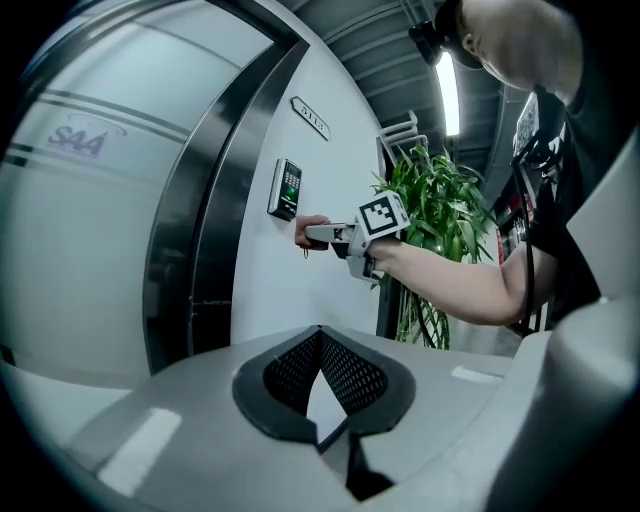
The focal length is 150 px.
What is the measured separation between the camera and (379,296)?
108.8cm

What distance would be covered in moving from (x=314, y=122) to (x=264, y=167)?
0.421 m

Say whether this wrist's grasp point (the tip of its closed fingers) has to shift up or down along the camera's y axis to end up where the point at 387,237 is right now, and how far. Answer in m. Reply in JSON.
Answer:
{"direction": "up", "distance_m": 0.082}

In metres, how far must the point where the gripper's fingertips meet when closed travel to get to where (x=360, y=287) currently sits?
0.758

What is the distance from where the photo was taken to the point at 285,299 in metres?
0.434

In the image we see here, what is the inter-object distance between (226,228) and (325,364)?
0.311 metres

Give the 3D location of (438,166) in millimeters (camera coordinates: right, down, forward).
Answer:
(590, -438, 578)

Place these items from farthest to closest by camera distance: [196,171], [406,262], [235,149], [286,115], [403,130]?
[403,130], [286,115], [235,149], [196,171], [406,262]

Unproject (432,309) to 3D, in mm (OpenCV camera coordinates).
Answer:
(546, 272, 614)

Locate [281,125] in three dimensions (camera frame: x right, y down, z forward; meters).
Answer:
(-0.141, -0.464, 0.439)

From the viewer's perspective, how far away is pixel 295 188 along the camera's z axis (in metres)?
0.438

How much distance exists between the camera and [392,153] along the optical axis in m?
2.148

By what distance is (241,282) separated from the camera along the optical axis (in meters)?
0.338

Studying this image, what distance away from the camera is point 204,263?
0.253 m

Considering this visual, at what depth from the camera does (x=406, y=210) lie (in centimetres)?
62.5

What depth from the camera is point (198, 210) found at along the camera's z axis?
0.272m

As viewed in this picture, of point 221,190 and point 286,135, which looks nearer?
point 221,190

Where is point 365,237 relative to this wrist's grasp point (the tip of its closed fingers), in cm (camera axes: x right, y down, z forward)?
(6.6, -8.0, 13.2)

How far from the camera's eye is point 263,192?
39.6cm

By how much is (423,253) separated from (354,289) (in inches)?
22.29

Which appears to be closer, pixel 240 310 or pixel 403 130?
pixel 240 310

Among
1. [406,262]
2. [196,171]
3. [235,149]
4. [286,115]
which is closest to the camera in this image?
[406,262]

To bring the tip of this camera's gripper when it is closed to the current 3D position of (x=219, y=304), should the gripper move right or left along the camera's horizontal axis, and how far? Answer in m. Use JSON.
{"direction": "left", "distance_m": 0.216}

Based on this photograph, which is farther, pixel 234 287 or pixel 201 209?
pixel 234 287

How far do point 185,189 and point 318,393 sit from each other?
802 millimetres

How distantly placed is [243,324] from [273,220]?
0.291 m

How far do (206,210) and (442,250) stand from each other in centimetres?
69.5
